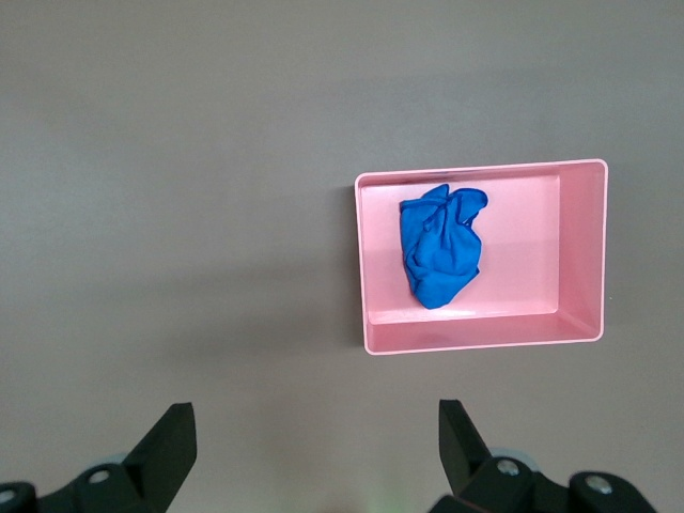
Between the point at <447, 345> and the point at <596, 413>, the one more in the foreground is the point at <447, 345>.
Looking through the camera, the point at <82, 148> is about 61.4 centimeters away.
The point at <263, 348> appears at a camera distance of 66.3 centimeters.
